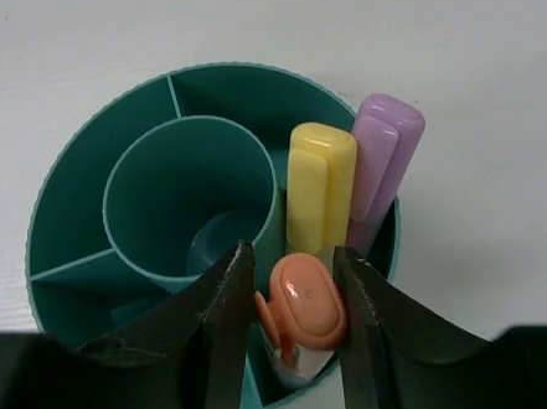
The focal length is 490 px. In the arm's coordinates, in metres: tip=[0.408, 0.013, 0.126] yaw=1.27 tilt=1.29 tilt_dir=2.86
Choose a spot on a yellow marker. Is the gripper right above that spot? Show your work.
Yellow marker: pixel (319, 190)
Where the gripper would land: (315, 323)
Gap right in the picture ≈ 0.009 m
Gap up in the picture ≈ 0.019 m
Picture right, in the arm's axes = (cos(yaw), sin(yaw)) = (cos(1.27), sin(1.27)) = (0.296, 0.955)
Picture up, in the arm's axes = (-sin(yaw), cos(yaw)) = (-0.955, 0.296)
Move = gap right × picture right + gap up × picture up = 0.009 × (0.296, 0.955) + 0.019 × (-0.955, 0.296) = (-0.015, 0.014) m
Target = tip + move = (0.408, 0.013) + (-0.015, 0.014) = (0.393, 0.027) m
Distance to move = √((-0.015)² + 0.014²) = 0.021 m
Lined up (within 0.02 m)? 0.021 ≥ 0.02, so no
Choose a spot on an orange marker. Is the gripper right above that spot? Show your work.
Orange marker: pixel (308, 304)
Where the gripper would land: (315, 323)
Gap right in the picture ≈ 0.007 m
Gap up in the picture ≈ -0.021 m (measured parallel to the ground, though from here the point appears above the landing spot)
Picture right, in the arm's axes = (cos(yaw), sin(yaw)) = (cos(1.27), sin(1.27)) = (0.296, 0.955)
Picture up, in the arm's axes = (-sin(yaw), cos(yaw)) = (-0.955, 0.296)
Move = gap right × picture right + gap up × picture up = 0.007 × (0.296, 0.955) + (-0.021) × (-0.955, 0.296) = (0.022, 0.000) m
Target = tip + move = (0.408, 0.013) + (0.022, 0.000) = (0.430, 0.013) m
Distance to move = √(0.022² + 0.000²) = 0.022 m
Lined up (within 0.02 m)? 0.022 ≥ 0.02, so no
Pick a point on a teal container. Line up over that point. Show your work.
Teal container: pixel (84, 141)
Where the gripper would land: (315, 323)
Gap right in the picture ≈ -0.094 m
Gap up in the picture ≈ 0.064 m
Picture right, in the arm's axes = (cos(yaw), sin(yaw)) = (cos(1.27), sin(1.27)) = (0.296, 0.955)
Picture up, in the arm's axes = (-sin(yaw), cos(yaw)) = (-0.955, 0.296)
Move = gap right × picture right + gap up × picture up = -0.094 × (0.296, 0.955) + 0.064 × (-0.955, 0.296) = (-0.089, -0.071) m
Target = tip + move = (0.408, 0.013) + (-0.089, -0.071) = (0.319, -0.058) m
Distance to move = √((-0.089)² + (-0.071)²) = 0.114 m
Already lined up (within 0.02 m)? 0.114 ≥ 0.02, so no
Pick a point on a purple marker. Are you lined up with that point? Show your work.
Purple marker: pixel (385, 145)
Where the gripper would land: (315, 323)
Gap right in the picture ≈ 0.030 m
Gap up in the picture ≈ 0.031 m
Picture right, in the arm's axes = (cos(yaw), sin(yaw)) = (cos(1.27), sin(1.27)) = (0.296, 0.955)
Picture up, in the arm's axes = (-sin(yaw), cos(yaw)) = (-0.955, 0.296)
Move = gap right × picture right + gap up × picture up = 0.030 × (0.296, 0.955) + 0.031 × (-0.955, 0.296) = (-0.021, 0.038) m
Target = tip + move = (0.408, 0.013) + (-0.021, 0.038) = (0.387, 0.051) m
Distance to move = √((-0.021)² + 0.038²) = 0.043 m
Lined up (within 0.02 m)? 0.043 ≥ 0.02, so no
